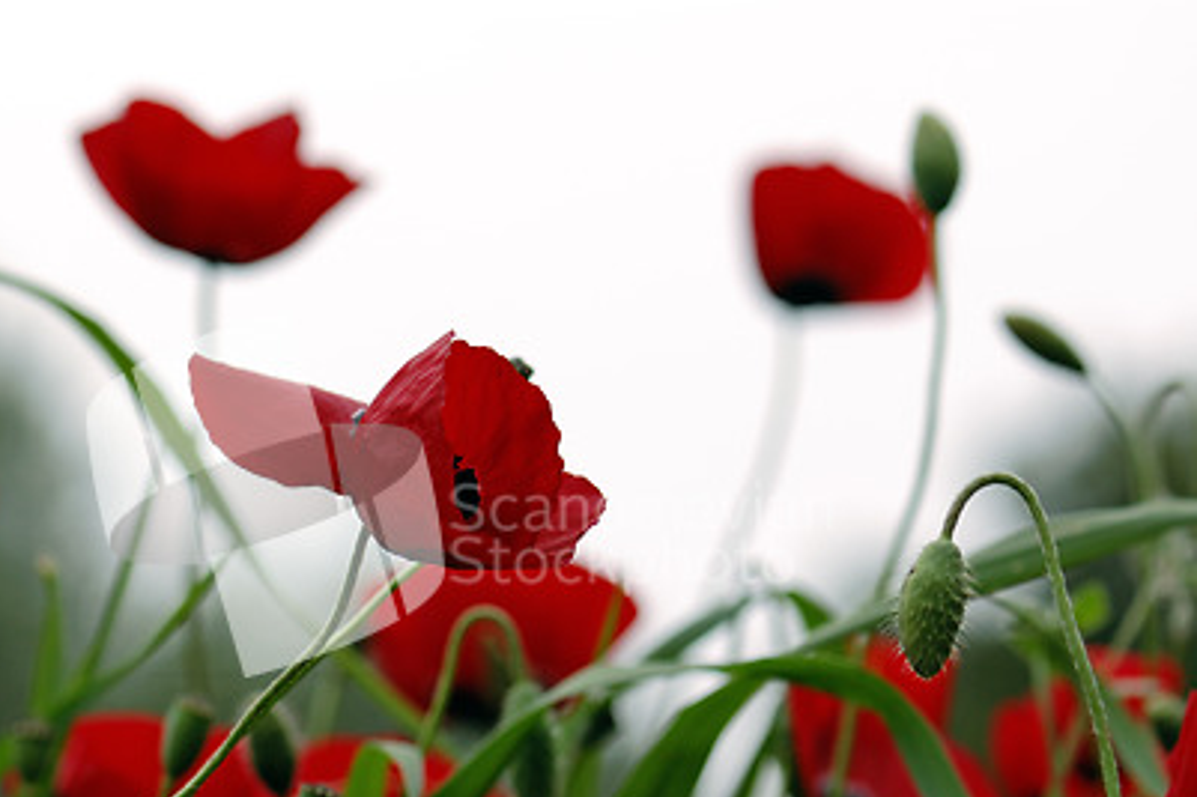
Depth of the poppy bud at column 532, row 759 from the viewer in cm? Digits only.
47.0
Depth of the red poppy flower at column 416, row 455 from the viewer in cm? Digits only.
38.5
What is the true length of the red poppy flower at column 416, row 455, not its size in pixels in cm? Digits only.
5.9
